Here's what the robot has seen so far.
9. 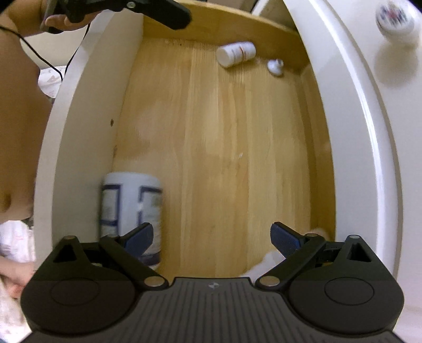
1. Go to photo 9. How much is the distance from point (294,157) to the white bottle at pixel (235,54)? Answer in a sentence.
I'd say 17.2 cm.
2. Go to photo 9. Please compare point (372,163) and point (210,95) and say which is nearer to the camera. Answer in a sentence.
That's point (372,163).
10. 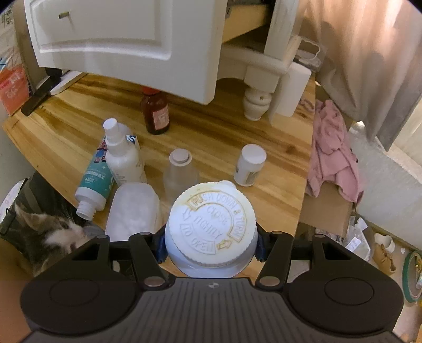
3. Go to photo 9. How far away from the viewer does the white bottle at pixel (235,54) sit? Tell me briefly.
Roughly 23.7 cm.
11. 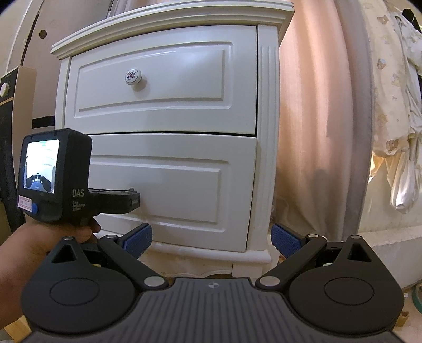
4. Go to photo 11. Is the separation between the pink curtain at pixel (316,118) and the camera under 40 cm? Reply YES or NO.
NO
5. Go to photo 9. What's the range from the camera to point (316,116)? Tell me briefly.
26.8 cm, roughly.
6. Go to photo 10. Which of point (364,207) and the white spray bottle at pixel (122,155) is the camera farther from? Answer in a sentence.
That would be point (364,207).
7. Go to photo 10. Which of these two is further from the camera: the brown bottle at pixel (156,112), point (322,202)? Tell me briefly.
Farther: point (322,202)
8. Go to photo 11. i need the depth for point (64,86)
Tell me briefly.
Approximately 30.1 cm.
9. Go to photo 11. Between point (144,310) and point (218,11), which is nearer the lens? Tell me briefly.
point (144,310)
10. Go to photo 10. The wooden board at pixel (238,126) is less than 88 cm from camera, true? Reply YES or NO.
YES
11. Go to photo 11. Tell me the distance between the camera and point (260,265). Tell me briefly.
31.8 cm or so.
